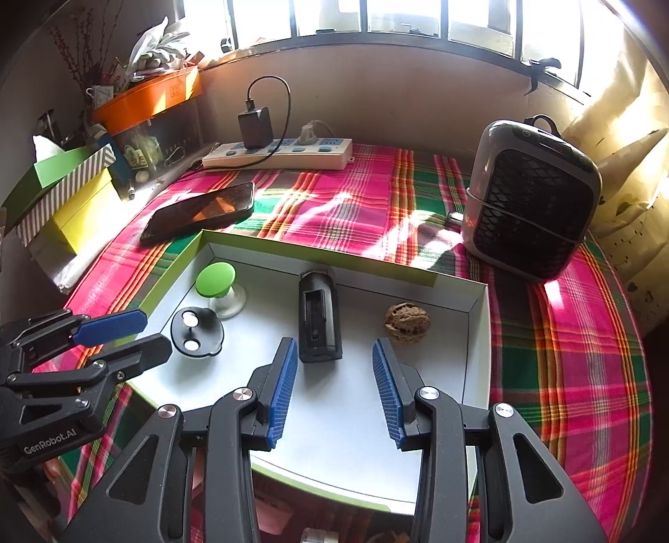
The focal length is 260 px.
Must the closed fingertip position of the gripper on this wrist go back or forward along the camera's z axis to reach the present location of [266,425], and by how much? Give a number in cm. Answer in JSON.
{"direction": "back", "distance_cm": 6.1}

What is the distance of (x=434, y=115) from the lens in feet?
1.199

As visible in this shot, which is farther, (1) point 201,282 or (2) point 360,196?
(2) point 360,196

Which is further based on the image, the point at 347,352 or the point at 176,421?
the point at 347,352

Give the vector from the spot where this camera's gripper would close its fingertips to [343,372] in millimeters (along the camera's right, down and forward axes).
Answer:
(6, 24, 32)

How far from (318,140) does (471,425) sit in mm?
413

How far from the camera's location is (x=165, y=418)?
0.197 ft

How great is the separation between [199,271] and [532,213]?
29.3cm

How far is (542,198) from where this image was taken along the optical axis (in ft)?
0.459

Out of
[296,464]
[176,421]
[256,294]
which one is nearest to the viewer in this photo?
[176,421]

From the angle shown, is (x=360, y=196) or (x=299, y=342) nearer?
(x=299, y=342)

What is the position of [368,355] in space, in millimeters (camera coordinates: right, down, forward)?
(24, 51, 167)

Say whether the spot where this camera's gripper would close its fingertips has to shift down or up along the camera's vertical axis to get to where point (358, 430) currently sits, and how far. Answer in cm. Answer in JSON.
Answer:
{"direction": "down", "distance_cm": 5.4}

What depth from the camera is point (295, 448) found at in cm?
12.9

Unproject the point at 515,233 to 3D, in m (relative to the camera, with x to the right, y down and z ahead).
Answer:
(0.151, -0.039, 0.171)

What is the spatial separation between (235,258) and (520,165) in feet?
0.834

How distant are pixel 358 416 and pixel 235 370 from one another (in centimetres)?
8.9

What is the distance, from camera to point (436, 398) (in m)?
0.075

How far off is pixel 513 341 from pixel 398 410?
15.4 cm

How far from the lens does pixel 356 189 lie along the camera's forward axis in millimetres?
304

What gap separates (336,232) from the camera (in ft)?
0.823

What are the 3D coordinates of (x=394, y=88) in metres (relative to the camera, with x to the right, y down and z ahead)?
(0.110, -0.340, 0.353)

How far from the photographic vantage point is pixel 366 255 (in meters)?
0.230

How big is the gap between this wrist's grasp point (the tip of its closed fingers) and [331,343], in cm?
2.5

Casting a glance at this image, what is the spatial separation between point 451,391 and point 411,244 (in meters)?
0.139

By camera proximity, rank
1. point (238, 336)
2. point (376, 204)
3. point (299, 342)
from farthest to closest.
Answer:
point (376, 204) > point (238, 336) > point (299, 342)

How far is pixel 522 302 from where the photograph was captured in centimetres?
18.5
